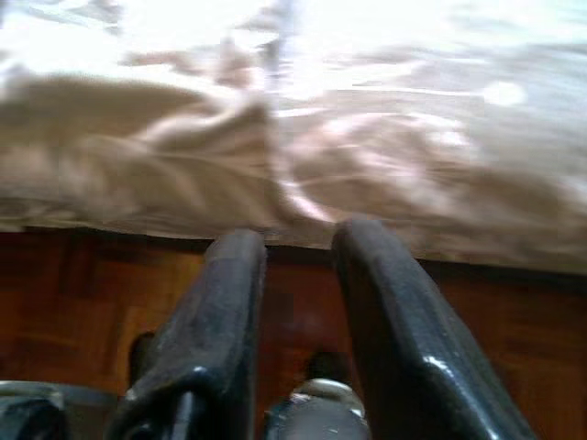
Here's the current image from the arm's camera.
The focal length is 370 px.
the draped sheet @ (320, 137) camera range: 31 cm
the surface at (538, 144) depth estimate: 31 cm
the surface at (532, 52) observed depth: 31 cm
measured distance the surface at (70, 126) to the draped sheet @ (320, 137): 21 cm
